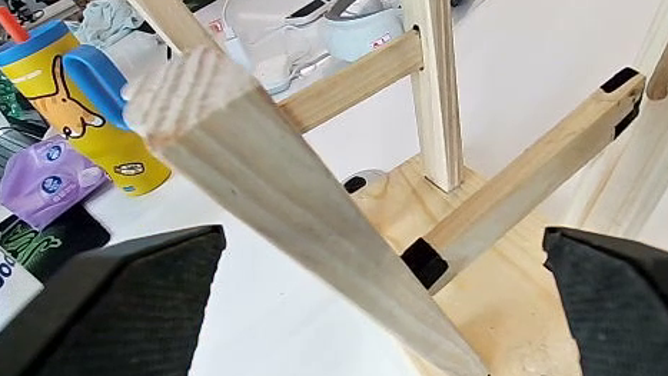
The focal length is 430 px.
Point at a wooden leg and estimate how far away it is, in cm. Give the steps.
Location: (428, 10)
Edge pixels: (405, 21), (450, 16)
Apparent size = √((450 - 405)² + (21 - 16)²) = 45 px
Real size ≈ 2.5 cm
Distance = focal length × real size / apparent size = 430 × 2.5 / 45 = 23.9 cm
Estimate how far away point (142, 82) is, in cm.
8.5
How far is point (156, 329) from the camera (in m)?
0.07
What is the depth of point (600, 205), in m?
0.22
